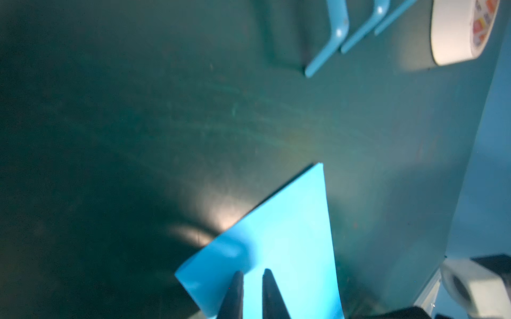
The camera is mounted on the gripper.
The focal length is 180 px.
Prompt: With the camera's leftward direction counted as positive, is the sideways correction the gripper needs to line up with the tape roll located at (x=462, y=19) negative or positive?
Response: negative

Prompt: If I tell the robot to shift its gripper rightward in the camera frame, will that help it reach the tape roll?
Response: yes

